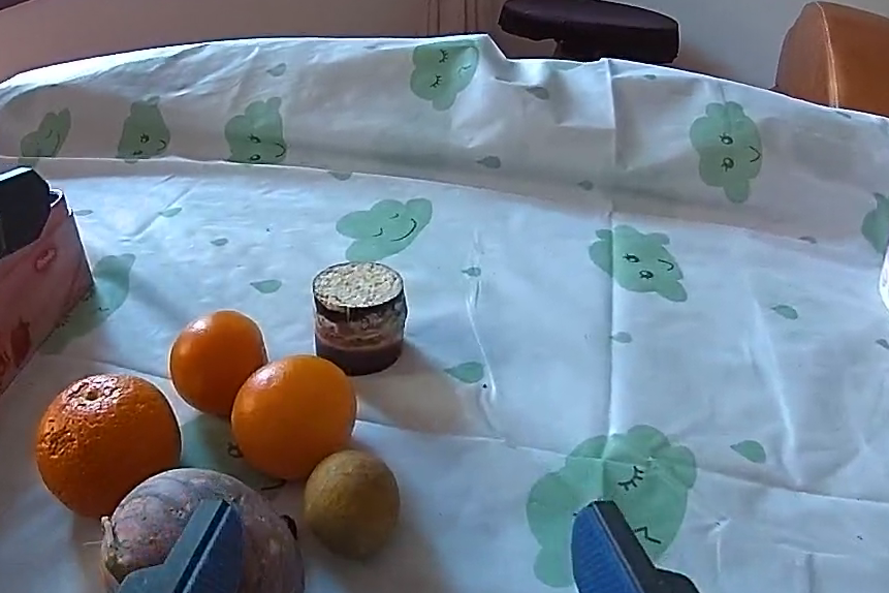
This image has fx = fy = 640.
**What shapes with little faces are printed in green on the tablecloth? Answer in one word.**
Clouds

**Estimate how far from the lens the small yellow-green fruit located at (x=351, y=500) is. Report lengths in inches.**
6.3 inches

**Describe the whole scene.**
A table is covered with a creased white cloth printed in green. On its left side are three orange fruits, a smaller brownish-yellow fruit, a mottled round object like a small pumpkin, a small jar and part of a reddish box. Two blue gripper fingers reach in from the bottom edge, and dark and orange-brown furniture shows behind the table.

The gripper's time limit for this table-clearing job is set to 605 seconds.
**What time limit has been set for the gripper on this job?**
The time limit is set to 605 seconds.

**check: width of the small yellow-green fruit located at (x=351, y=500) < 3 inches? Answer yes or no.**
Yes

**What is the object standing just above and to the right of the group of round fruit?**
A small jar with a speckled lid

